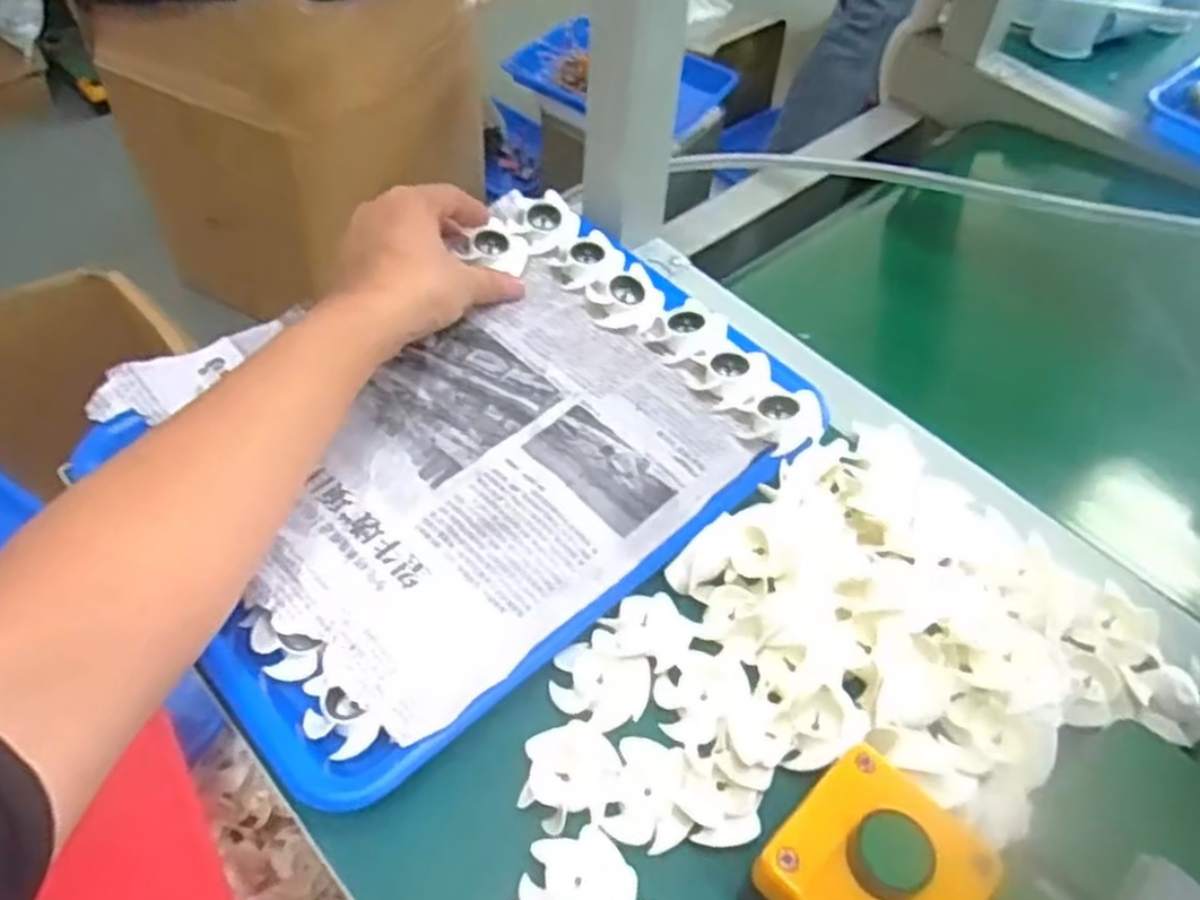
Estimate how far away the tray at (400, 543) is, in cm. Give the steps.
Edges: (235, 717), (722, 316)
Actual size ≈ 34.4 cm
Size in the image = √((722 − 235)² + (717 − 316)²) = 631 px
Focal length ≈ 880 px
Depth = focal length × actual size / size in the image = 880 × 34.4 / 631 = 48.0 cm
